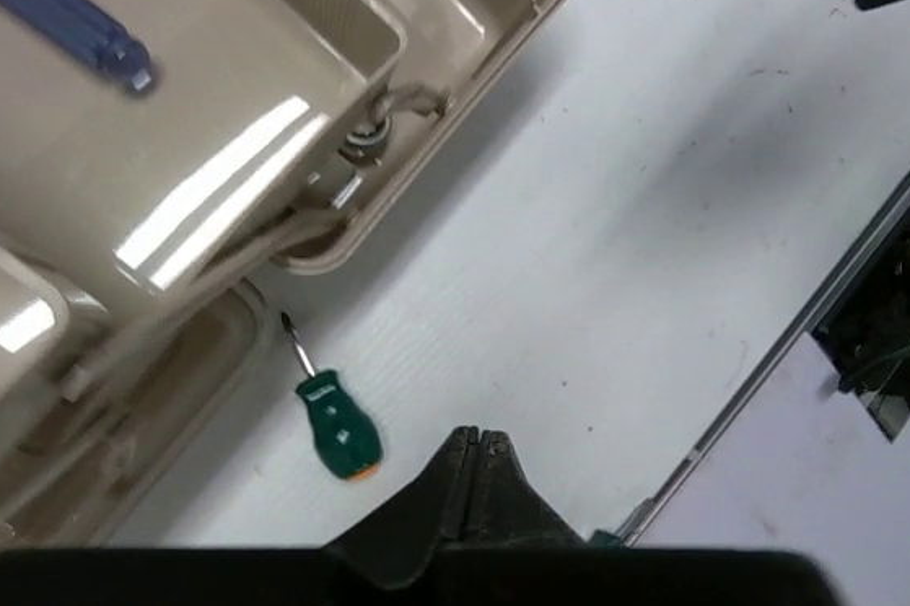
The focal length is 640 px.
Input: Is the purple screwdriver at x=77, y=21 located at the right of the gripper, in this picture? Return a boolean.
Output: false
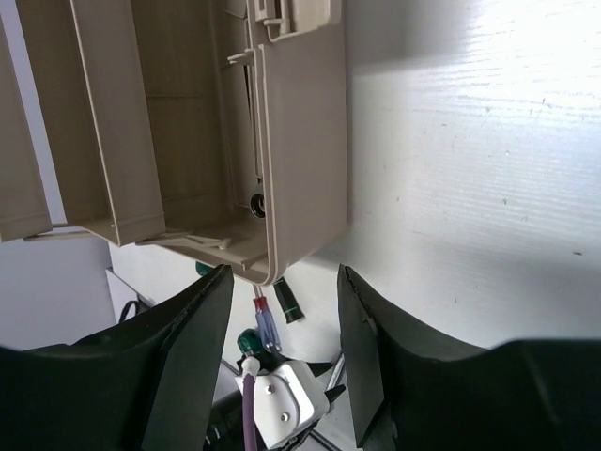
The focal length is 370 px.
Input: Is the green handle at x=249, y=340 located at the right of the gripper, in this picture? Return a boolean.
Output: false
